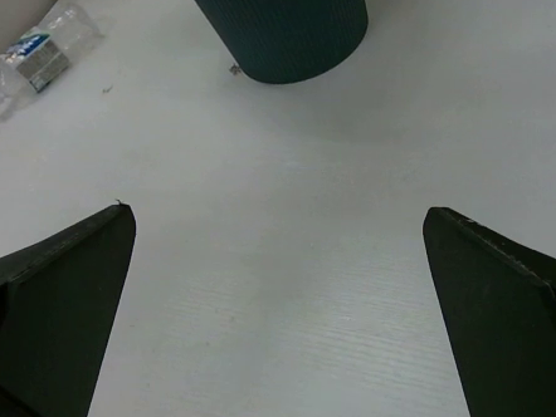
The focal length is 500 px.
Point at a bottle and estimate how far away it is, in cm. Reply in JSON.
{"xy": [67, 33], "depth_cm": 75.8}
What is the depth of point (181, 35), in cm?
70.2
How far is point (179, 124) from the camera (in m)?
0.57
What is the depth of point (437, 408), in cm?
30.6
